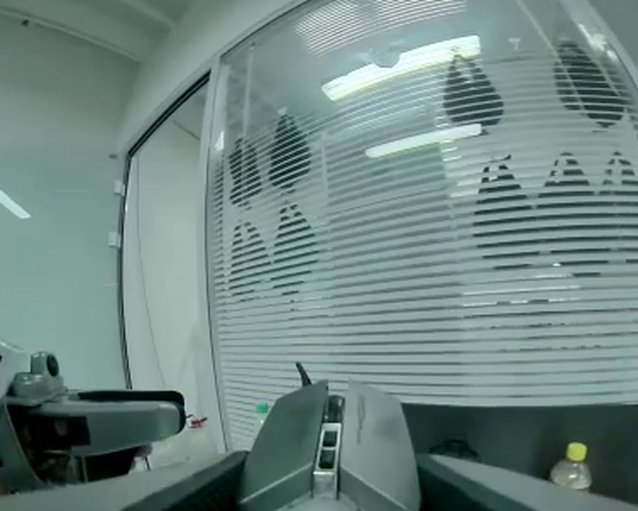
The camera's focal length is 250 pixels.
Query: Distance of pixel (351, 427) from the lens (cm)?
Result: approx. 8.5cm
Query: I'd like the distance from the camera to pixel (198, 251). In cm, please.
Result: approx. 83.8cm
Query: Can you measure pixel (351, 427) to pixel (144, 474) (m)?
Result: approx. 0.079m
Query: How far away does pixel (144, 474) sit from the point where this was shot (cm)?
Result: approx. 5.4cm
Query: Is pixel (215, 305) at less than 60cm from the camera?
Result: nope
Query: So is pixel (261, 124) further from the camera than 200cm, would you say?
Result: nope
